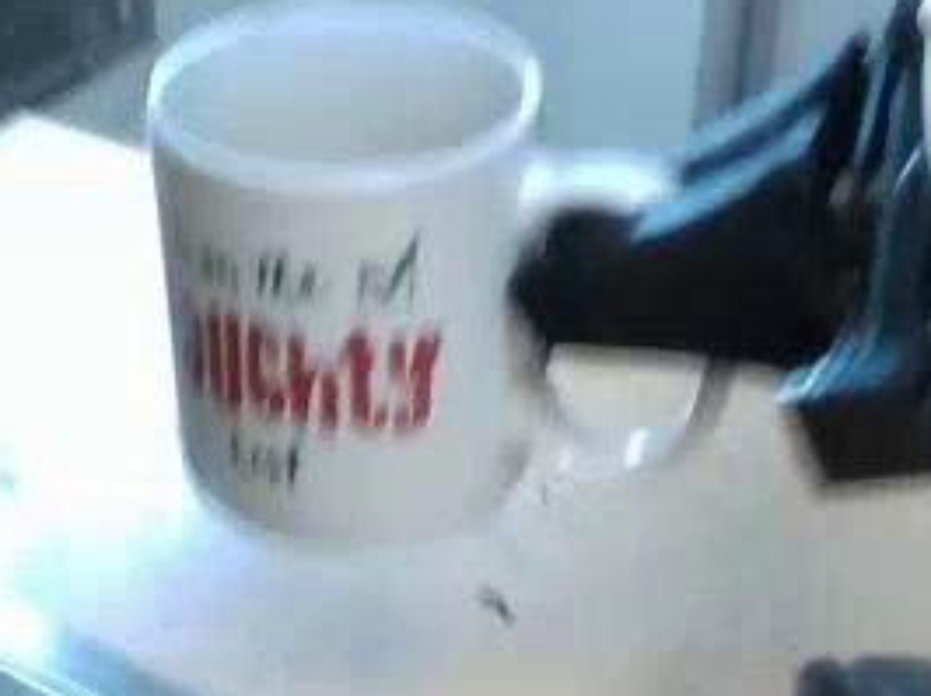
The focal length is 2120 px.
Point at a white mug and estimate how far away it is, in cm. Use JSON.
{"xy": [355, 176], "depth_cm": 39.5}
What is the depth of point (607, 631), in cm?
58.1
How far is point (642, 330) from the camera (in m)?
0.408
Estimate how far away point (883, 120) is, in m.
0.374
